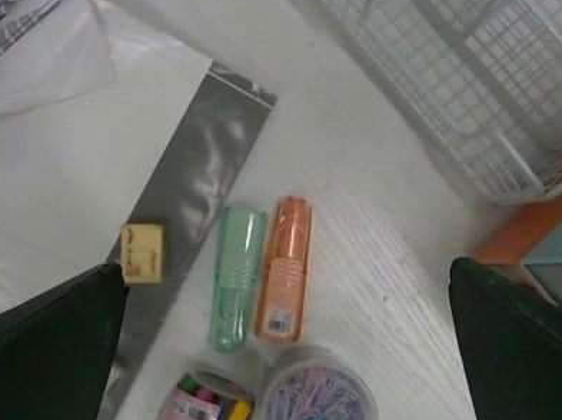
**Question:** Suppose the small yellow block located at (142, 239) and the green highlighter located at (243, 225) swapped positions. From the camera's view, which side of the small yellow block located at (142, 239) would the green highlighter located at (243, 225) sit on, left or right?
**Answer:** left

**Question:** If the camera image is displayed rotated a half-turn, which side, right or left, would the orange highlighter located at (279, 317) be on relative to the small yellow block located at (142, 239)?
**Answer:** left

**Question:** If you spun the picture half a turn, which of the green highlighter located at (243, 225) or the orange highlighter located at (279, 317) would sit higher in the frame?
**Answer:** the orange highlighter

